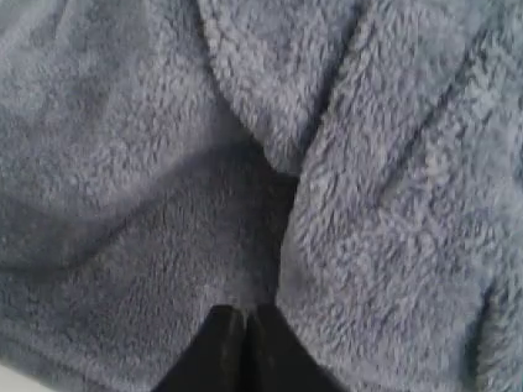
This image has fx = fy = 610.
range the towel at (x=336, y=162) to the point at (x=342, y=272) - 3.0 cm
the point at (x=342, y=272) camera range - 16.5 cm
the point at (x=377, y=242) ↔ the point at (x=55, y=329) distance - 14.6 cm
